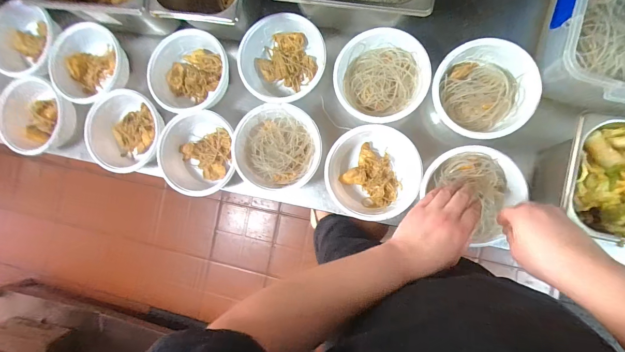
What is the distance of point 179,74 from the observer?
0.648 m

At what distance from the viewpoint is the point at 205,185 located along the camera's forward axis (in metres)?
0.694

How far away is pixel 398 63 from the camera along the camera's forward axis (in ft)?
1.843

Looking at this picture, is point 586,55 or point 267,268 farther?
point 267,268

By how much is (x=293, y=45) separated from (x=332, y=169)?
26.7cm

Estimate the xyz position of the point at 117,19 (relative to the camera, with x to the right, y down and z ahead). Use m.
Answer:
(-0.400, -0.322, 0.615)

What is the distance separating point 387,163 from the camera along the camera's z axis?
0.580 m

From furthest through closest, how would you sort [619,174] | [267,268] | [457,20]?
1. [267,268]
2. [457,20]
3. [619,174]

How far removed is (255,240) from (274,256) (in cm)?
12.3

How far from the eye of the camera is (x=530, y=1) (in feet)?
1.870

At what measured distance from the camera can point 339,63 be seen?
0.559 meters

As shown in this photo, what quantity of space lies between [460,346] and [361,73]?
473mm

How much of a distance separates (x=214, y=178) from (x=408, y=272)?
1.407 ft

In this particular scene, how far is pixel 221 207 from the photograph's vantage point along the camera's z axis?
1484 mm

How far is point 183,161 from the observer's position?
659mm

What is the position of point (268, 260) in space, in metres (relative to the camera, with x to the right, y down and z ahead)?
(-0.217, 0.413, 1.470)

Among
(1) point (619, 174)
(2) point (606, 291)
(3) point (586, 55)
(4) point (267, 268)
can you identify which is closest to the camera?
(2) point (606, 291)

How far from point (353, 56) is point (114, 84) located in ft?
1.627

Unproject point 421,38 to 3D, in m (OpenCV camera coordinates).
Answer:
(0.196, -0.249, 0.540)

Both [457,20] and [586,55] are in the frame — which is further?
[457,20]

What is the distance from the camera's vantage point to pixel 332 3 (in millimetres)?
479

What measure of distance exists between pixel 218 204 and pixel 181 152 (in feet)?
2.869

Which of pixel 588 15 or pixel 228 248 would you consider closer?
pixel 588 15
